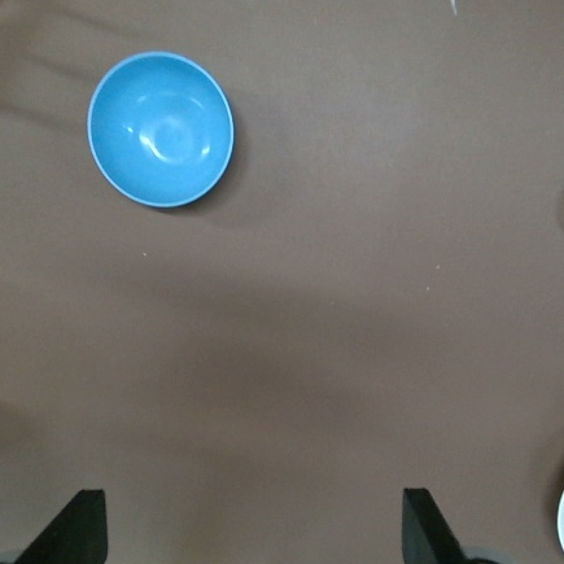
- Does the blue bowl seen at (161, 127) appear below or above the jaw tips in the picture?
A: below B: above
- B
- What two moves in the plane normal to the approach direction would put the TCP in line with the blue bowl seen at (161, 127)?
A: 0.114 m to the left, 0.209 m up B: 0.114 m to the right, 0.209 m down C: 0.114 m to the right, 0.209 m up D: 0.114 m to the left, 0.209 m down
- A
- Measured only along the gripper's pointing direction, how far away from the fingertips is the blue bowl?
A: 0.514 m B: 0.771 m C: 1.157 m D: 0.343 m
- D
